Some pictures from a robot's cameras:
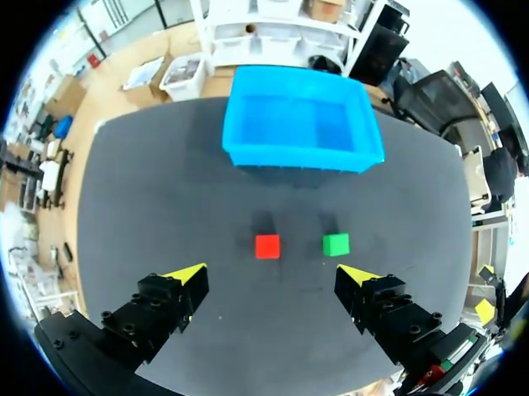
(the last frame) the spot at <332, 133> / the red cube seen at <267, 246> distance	227mm.
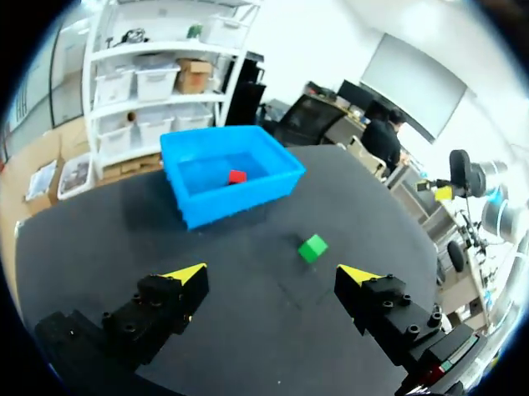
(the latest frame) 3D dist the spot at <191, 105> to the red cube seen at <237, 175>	1463mm.
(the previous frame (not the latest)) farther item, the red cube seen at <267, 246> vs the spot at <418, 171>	The spot at <418, 171>.
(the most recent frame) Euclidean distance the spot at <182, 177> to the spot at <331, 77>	2850mm.
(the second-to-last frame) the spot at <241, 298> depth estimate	236mm.
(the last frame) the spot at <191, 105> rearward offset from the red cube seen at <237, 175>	1049mm.
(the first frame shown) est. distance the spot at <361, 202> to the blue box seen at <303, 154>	139mm.
